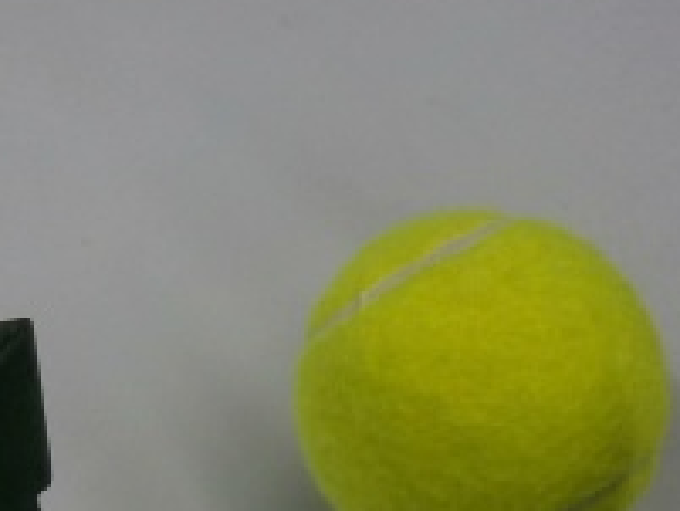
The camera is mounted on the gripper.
Prompt: What's the range from the camera to the spot at (1,93) (mm)?
Response: 221

Prompt: What's the range from the camera to the ball at (485,394) (mm)?
Response: 105

Prompt: What's the range from the camera to the spot at (59,211) (mm)?
Response: 199

Prompt: What's the range from the camera to the spot at (556,18) (mm)?
Response: 239

Prompt: What's the range from the camera to the spot at (576,370) (mm)?
Response: 106

Prompt: What's the range from the camera to the spot at (475,421) (mm)?
Response: 104

Prompt: In this picture, how far from the camera is the spot at (647,120) (mm)?
Response: 217

